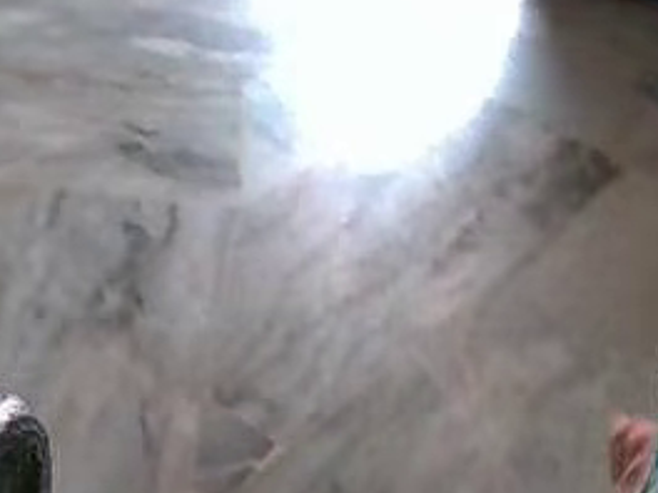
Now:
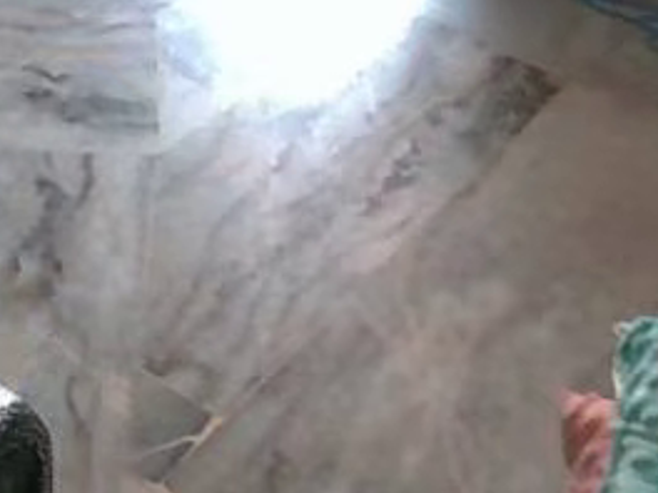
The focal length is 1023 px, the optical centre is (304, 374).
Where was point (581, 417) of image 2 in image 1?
[628, 436]
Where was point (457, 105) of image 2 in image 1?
[522, 181]
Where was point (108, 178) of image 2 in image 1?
[190, 225]
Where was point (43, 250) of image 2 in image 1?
[126, 285]
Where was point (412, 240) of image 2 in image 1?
[473, 300]
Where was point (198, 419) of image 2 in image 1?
[261, 447]
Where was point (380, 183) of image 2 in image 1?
[445, 245]
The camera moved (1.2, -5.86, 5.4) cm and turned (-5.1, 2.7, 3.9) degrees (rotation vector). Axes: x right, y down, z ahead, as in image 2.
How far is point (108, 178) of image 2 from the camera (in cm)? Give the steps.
Same point in image 1: (190, 225)
Lens distortion: small
Without the rotation = (190, 225) rotated by (5.1, -2.7, -3.9) degrees = (125, 139)
Shift in y = 139 - 178 = -39 px
Pixels from centre = 139 - 374 = -235 px
Depth = (focal length * move down - pixels from centre * move ahead) / shift = (1023 * (-5.86) - (-235) * 5.4) / (-39) = (-5994.78 - (-1269)) / (-39) = -4725.78 / (-39) = 121.2 cm
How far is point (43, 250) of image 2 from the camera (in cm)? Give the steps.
Same point in image 1: (126, 285)
Lens distortion: small
Without the rotation = (126, 285) rotated by (5.1, -2.7, -3.9) degrees = (65, 205)
Shift in y = 205 - 250 = -45 px
Pixels from centre = 205 - 374 = -169 px
Depth = (focal length * move down - pixels from centre * move ahead) / shift = (1023 * (-5.86) - (-169) * 5.4) / (-45) = (-5994.78 - (-912.6)) / (-45) = -5082.18 / (-45) = 112.9 cm
